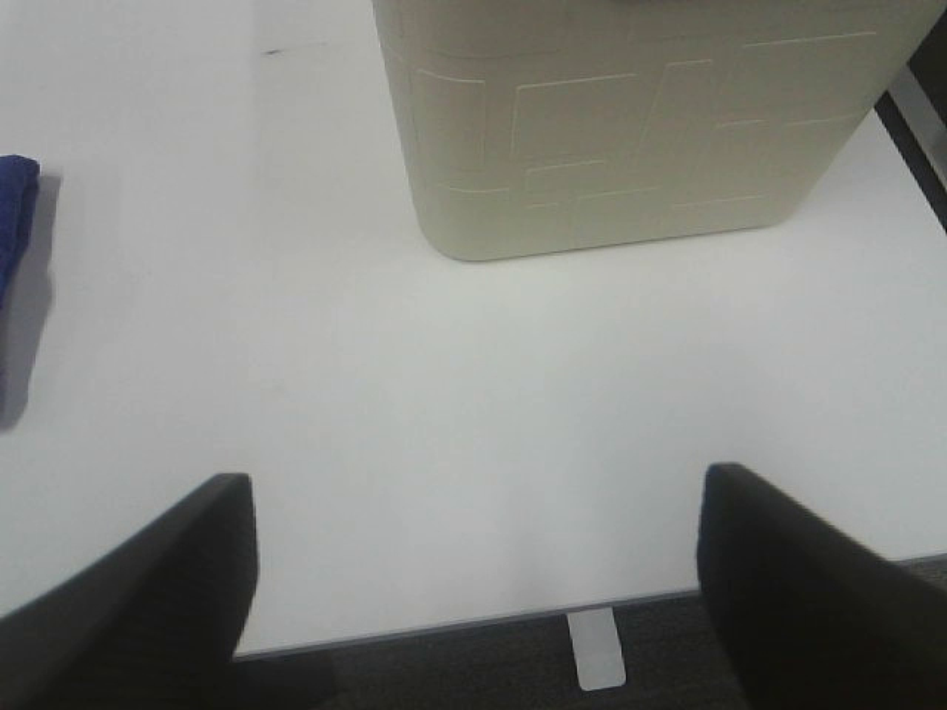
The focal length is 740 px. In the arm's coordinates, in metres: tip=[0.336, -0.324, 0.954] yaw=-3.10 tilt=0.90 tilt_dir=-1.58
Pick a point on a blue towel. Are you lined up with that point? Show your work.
Blue towel: at (18, 170)
Spot straight below the gripper: (428, 674)
Offset right in the image ≈ -0.219 m
Offset up in the image ≈ 0.237 m
Image right, in the arm's axes = (cos(yaw), sin(yaw)) = (cos(-3.10), sin(-3.10)) = (-0.999, -0.042)
Image up, in the arm's axes = (-sin(yaw), cos(yaw)) = (0.042, -0.999)
Move = offset right × image right + offset up × image up = -0.219 × (-0.999, -0.042) + 0.237 × (0.042, -0.999) = (0.229, -0.228) m
Goal = tip + move = (0.336, -0.324) + (0.229, -0.228) = (0.565, -0.552) m
Length of the move = √(0.229² + (-0.228)²) = 0.323 m
Lined up (within 0.02 m)? 0.323 ≥ 0.02, so no
